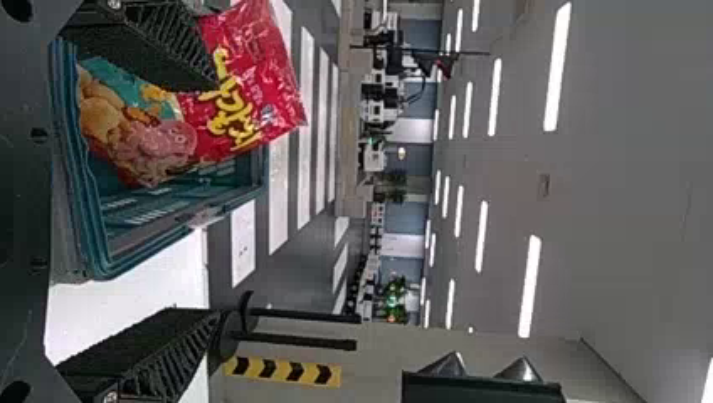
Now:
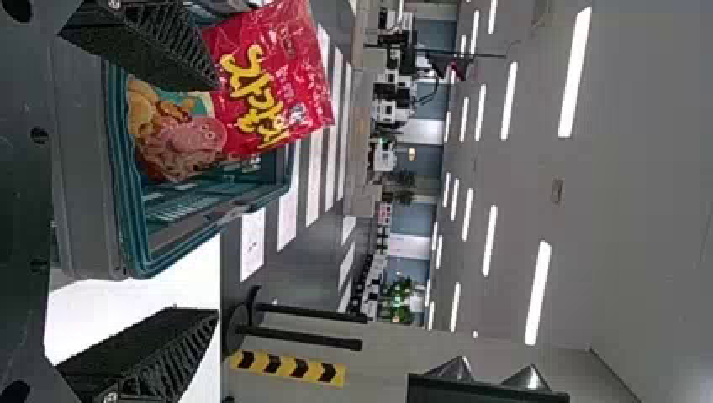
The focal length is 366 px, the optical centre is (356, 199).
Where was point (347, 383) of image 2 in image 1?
[343, 384]
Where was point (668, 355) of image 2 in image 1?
[656, 341]
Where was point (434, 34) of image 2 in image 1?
[420, 33]
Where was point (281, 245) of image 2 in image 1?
[273, 249]
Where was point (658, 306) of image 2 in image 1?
[645, 294]
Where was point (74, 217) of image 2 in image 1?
hidden
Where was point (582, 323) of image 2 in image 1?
[574, 314]
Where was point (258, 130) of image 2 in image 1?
[228, 132]
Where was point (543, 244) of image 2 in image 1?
[534, 238]
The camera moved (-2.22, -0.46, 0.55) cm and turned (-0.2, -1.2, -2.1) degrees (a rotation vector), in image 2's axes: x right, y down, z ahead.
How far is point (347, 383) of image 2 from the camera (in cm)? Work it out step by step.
Match in image 1: (343, 384)
Lens distortion: small
Corrected for the turn = (343, 384) rotated by (0.2, 1.2, 2.1) degrees = (344, 382)
Disparity in x = 344 - 347 = -3 px, too small to triangulate
Estimated depth ≈ 239.2 cm
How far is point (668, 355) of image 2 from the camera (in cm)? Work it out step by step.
Match in image 1: (656, 341)
Lens distortion: small
Corrected for the turn = (656, 341) rotated by (0.2, 1.2, 2.1) degrees = (663, 353)
Disparity in x = 663 - 668 = -5 px, too small to triangulate
Estimated depth ≈ 213.6 cm
